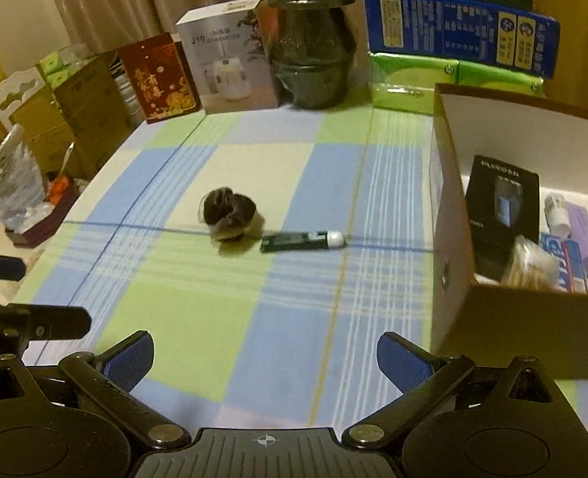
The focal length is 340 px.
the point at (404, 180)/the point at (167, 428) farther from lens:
the point at (404, 180)
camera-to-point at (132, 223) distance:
40.6cm
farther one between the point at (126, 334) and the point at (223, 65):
the point at (223, 65)
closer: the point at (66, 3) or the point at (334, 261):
the point at (334, 261)
